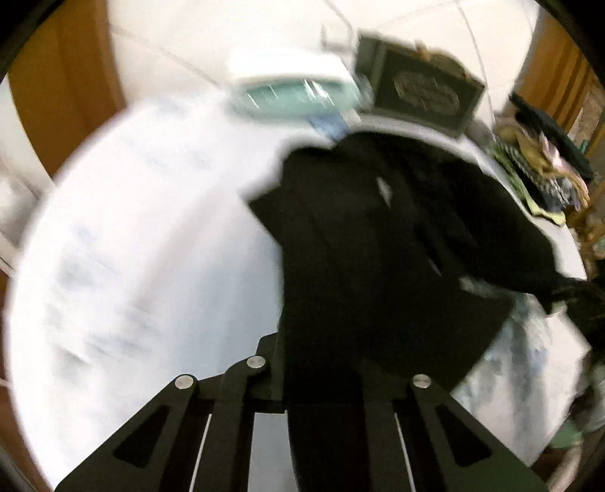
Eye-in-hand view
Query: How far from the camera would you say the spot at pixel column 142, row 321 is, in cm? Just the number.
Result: 17.5
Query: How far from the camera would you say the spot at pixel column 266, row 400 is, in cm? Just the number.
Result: 6.8
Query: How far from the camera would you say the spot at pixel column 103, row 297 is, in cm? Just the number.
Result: 17.8
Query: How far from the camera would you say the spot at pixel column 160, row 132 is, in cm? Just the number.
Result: 31.9
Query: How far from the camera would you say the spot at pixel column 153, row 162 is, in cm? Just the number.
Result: 27.8
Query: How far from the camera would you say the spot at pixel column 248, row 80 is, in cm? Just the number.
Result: 27.6
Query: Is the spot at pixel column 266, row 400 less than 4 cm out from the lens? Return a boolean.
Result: false
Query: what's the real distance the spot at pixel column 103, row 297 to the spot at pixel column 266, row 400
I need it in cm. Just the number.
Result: 22.5
